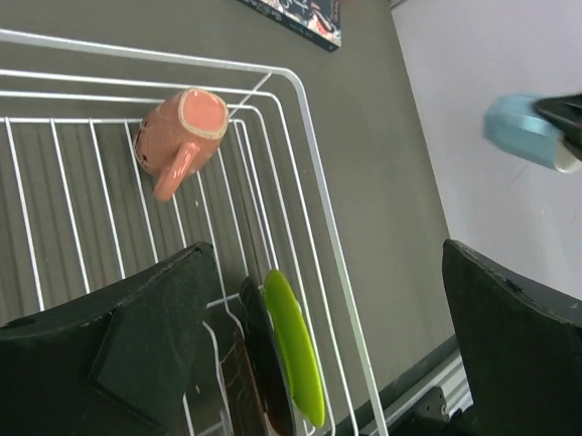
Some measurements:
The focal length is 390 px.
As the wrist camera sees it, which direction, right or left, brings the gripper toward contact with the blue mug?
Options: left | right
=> right
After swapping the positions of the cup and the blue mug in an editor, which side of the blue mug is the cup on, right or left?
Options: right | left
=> right
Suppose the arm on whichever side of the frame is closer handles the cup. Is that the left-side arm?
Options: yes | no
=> yes
